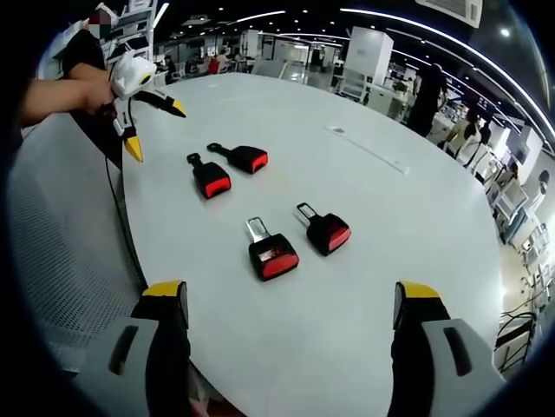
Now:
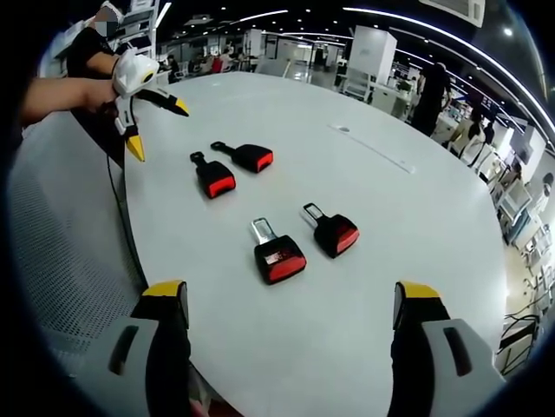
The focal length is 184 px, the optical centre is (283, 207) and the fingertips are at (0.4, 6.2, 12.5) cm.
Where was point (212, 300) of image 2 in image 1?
[209, 297]
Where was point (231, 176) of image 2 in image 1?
[226, 177]
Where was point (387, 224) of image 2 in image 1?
[380, 223]
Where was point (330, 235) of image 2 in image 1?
[322, 234]
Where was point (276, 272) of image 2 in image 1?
[269, 269]
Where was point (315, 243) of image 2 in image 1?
[307, 241]
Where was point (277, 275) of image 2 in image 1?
[271, 272]
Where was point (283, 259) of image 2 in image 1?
[276, 256]
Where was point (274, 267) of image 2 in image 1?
[267, 264]
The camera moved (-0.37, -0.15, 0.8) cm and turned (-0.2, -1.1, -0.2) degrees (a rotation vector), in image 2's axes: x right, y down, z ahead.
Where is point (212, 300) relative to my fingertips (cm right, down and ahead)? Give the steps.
Same point in image 1: (209, 297)
Lens distortion: too large to triangulate
Depth ≈ 18.6 cm
Right of the camera ≈ -8.3 cm
Down from the camera ≈ 11.0 cm
From the fingertips = (right, down, depth) − fingertips = (-8.3, 11.0, 18.6) − (0.4, 6.2, 12.5) = (-8.7, 4.8, 6.1) cm
If I closed now, would that point be between the fingertips? no
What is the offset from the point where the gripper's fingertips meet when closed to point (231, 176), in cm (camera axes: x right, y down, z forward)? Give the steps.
Same point in image 1: (226, 177)
Lens distortion: small
Corrected for the turn = (226, 177) rotated by (0.2, 1.1, 0.2) degrees = (230, 176)
Parallax in x = 230 − 231 = -1 px, too small to triangulate
Depth ≈ 30.0 cm
Right of the camera ≈ -8.8 cm
Down from the camera ≈ -5.2 cm
From the fingertips = (right, down, depth) − fingertips = (-8.8, -5.2, 30.0) − (0.4, 6.2, 12.5) = (-9.2, -11.4, 17.5) cm
If I closed now, would that point be between the fingertips? no
